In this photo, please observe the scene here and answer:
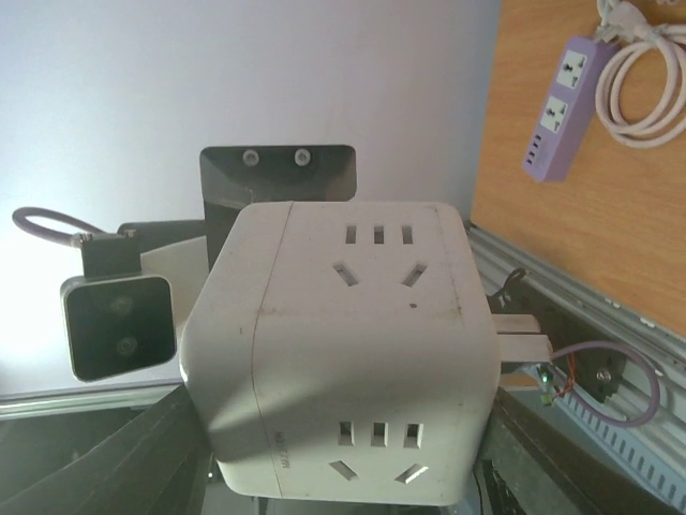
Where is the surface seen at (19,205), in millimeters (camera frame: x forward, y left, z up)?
(634, 487, 74)

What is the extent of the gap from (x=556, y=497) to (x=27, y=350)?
0.874 meters

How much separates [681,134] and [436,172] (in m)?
0.399

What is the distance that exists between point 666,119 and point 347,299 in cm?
43.7

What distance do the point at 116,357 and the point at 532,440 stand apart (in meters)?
0.170

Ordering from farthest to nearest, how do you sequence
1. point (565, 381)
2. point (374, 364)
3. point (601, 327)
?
point (565, 381) > point (601, 327) > point (374, 364)

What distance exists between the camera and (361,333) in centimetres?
7.5

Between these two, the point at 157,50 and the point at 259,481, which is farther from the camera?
the point at 157,50

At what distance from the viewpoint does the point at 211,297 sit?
8.3 centimetres

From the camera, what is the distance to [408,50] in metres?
0.660

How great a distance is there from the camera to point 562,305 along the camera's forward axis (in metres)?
0.519

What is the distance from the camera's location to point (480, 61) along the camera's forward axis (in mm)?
687

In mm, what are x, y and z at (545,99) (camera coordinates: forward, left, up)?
(538, -264, 199)

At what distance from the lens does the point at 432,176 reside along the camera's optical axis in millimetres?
747

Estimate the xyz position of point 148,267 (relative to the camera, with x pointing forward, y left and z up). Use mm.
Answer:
(193, 88, -6)

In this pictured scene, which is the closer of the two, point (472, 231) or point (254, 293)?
point (254, 293)

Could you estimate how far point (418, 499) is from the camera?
94 millimetres

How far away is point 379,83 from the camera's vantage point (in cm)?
67.0

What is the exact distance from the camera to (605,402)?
460 millimetres

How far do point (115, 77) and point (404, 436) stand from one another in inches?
26.59

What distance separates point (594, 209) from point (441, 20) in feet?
1.263

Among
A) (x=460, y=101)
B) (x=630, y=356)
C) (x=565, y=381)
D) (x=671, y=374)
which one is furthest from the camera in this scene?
(x=460, y=101)
